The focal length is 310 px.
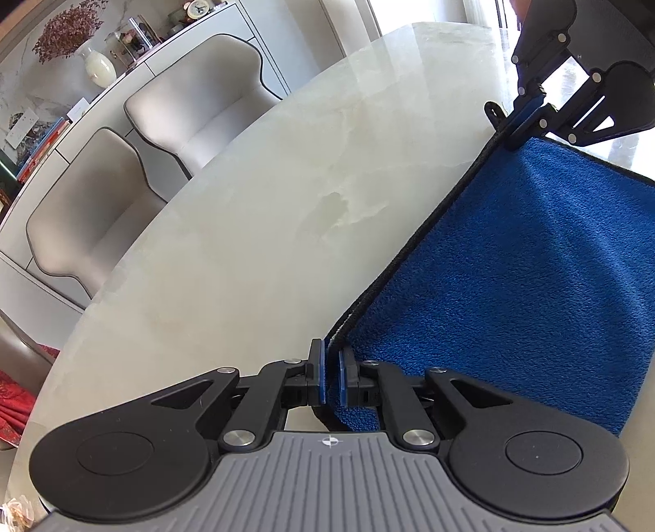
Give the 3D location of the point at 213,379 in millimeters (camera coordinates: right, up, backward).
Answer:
(-34, -31, -83)

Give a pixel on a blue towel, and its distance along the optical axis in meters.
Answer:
[532,266], 0.157 meters

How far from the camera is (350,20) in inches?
39.59

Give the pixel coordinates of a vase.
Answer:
[98, 70]

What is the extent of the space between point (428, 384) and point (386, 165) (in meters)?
0.214

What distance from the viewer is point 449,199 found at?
0.661 feet

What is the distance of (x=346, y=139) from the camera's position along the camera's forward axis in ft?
0.985

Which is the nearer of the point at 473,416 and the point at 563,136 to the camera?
the point at 473,416

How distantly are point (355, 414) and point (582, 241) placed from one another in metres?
0.180

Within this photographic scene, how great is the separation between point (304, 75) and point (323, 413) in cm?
140.2

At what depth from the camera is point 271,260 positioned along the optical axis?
248 millimetres

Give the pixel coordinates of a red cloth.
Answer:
[12, 405]

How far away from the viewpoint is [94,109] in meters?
0.671

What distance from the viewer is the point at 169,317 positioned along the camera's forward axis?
0.262 meters

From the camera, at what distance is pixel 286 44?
3.346 feet

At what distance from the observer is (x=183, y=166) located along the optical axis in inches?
32.60

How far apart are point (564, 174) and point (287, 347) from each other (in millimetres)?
247

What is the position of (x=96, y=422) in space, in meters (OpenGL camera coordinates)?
(-0.056, -0.036, -0.051)

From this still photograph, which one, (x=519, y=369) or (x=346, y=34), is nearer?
(x=519, y=369)

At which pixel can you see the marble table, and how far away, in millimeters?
[266, 213], 282 millimeters

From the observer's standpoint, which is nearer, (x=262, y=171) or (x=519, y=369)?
(x=519, y=369)
